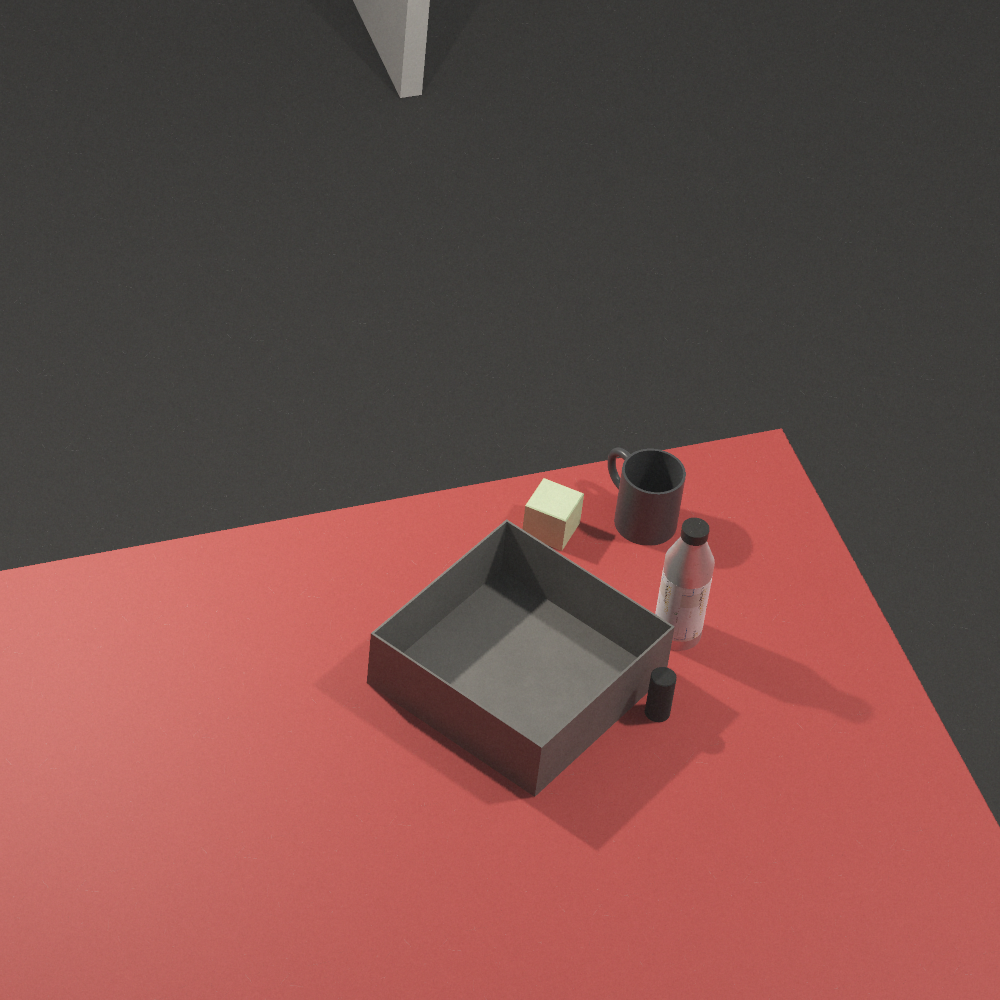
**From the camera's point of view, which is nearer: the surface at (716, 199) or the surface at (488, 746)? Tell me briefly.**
The surface at (488, 746) is closest.

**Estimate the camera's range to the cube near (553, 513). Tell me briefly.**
I'd say 3.78 metres.

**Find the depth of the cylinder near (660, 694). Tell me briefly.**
The depth is 3.61 metres.

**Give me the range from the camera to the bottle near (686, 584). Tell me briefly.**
Roughly 3.64 metres from the viewpoint.

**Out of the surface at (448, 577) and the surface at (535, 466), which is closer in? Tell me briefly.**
The surface at (448, 577) sits closer.

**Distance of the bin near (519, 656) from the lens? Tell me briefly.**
3.69 metres.

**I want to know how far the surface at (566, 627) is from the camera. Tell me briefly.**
3.72 metres or so.

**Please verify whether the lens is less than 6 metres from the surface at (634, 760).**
yep

